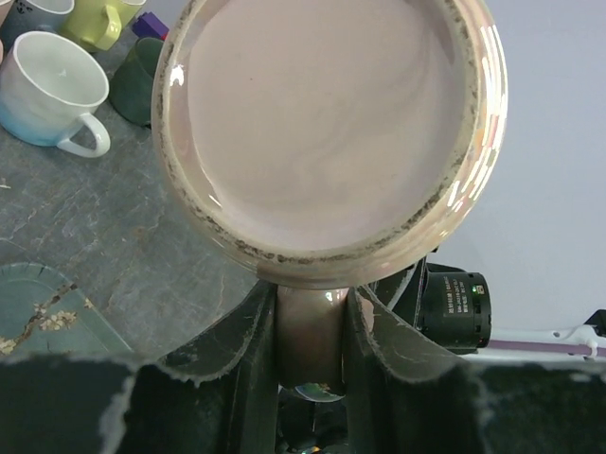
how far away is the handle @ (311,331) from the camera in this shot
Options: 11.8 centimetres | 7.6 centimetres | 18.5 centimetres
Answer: 11.8 centimetres
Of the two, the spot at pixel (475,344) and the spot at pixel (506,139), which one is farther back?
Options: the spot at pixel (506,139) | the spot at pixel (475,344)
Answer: the spot at pixel (506,139)
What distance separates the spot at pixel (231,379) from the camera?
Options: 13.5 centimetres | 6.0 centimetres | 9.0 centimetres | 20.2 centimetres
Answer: 6.0 centimetres
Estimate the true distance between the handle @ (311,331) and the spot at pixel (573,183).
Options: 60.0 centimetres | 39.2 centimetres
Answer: 60.0 centimetres
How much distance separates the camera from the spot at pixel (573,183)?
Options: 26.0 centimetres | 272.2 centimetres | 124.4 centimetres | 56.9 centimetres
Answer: 56.9 centimetres
